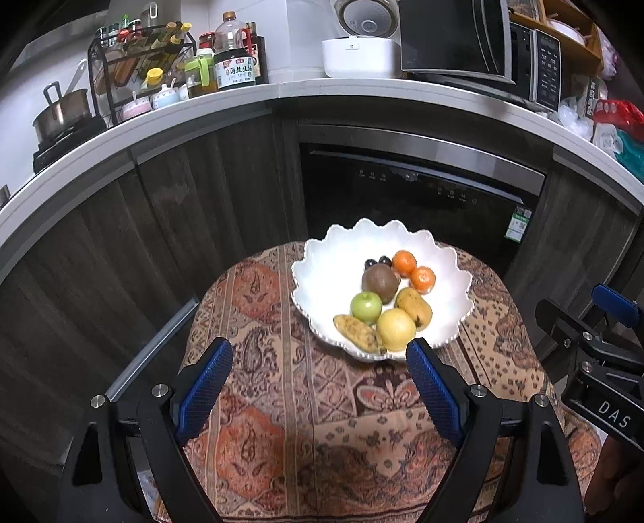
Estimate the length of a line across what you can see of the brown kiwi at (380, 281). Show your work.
Real span ~ 6.2 cm
Edge pixels: (364, 270), (396, 292)
Span in pixels = sqrt((396 - 364)**2 + (292 - 270)**2) = 39 px
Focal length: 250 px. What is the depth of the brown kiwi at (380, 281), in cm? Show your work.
Distance from the camera = focal length * real span / span in pixels = 250 * 6.2 / 39 = 39.7 cm
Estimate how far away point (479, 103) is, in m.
0.295
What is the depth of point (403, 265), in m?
0.417
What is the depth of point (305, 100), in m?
0.490
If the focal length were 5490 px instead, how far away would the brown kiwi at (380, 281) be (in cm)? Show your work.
Distance from the camera = focal length * real span / span in pixels = 5490 * 6.2 / 39 = 872.8 cm
